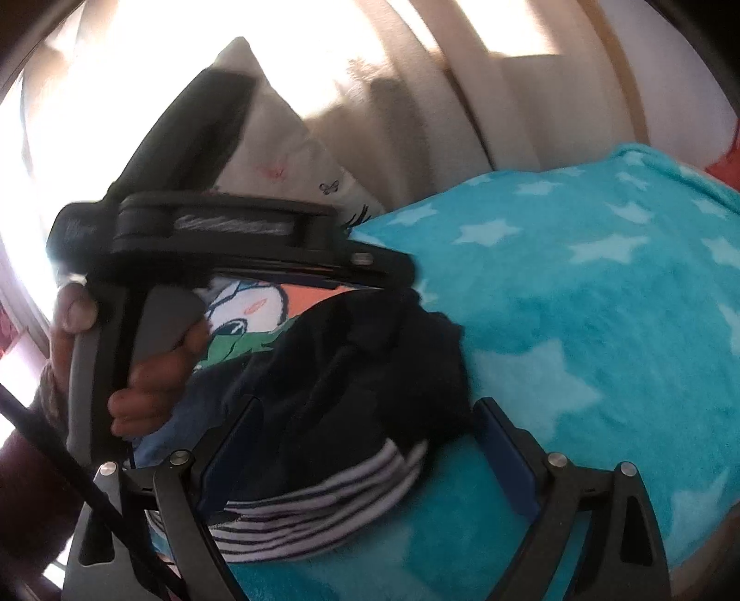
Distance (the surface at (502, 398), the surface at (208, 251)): 12.5cm
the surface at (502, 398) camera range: 11.0cm
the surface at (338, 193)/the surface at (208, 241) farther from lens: the surface at (338, 193)
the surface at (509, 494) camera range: 6.9cm
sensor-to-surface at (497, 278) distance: 17.1cm
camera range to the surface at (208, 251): 7.6cm
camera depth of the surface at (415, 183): 38.4cm
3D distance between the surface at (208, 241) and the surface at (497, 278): 16.5cm
